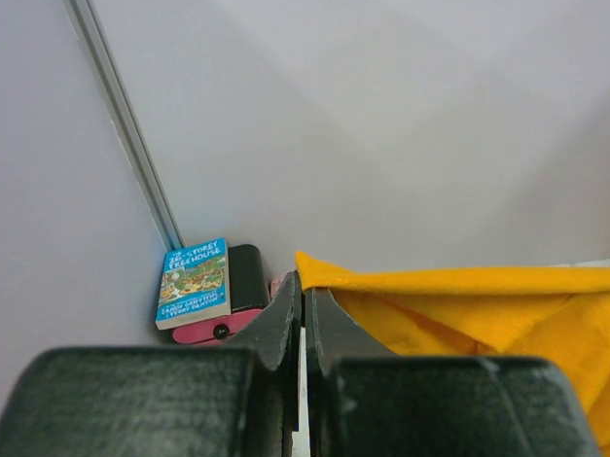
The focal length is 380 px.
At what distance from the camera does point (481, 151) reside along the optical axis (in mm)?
755

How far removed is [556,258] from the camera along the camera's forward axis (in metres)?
0.936

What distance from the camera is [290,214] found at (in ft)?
2.704

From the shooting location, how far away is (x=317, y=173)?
0.768m

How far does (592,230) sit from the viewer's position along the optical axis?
88.9cm

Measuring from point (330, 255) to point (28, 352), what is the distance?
0.609 meters

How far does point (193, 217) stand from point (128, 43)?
34.5 cm

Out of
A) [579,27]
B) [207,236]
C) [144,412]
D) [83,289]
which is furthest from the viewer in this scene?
[207,236]

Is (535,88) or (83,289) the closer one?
(83,289)

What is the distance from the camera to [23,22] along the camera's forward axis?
46.5cm

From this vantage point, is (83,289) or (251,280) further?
(251,280)

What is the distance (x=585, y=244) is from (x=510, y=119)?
1.408 ft

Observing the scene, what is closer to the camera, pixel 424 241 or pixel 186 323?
pixel 186 323

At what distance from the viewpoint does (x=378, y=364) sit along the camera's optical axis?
0.033 m

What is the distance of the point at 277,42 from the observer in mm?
623

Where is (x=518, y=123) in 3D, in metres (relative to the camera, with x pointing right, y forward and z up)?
(0.409, 0.723, 0.203)

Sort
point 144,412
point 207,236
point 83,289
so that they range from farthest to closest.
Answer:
1. point 207,236
2. point 83,289
3. point 144,412

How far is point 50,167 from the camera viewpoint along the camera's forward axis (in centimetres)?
48.0

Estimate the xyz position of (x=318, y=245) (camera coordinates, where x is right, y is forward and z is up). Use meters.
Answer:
(0.031, 0.878, -0.039)

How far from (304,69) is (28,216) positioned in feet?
1.512

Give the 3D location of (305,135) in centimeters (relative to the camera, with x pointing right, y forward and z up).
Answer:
(0.2, 72.0, 17.5)

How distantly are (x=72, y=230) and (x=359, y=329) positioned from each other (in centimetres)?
53.1

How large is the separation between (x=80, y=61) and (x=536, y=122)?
0.801m
